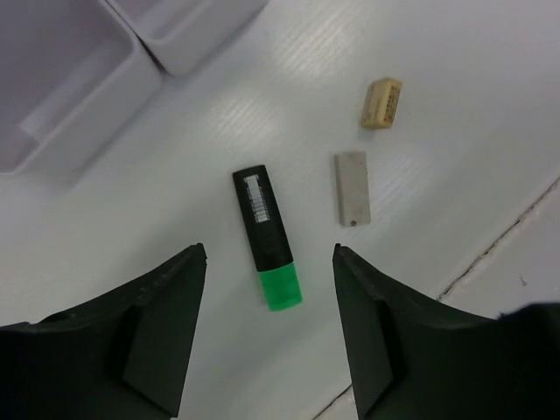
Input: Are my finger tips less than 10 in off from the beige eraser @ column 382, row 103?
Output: yes
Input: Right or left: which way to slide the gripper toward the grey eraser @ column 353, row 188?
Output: right
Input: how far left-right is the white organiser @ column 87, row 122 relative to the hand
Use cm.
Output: 9.6 cm left
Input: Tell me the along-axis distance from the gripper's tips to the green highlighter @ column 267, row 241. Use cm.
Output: 5.6 cm
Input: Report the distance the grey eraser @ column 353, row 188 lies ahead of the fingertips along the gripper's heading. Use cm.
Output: 9.1 cm
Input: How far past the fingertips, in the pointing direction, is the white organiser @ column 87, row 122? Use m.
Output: 0.071 m
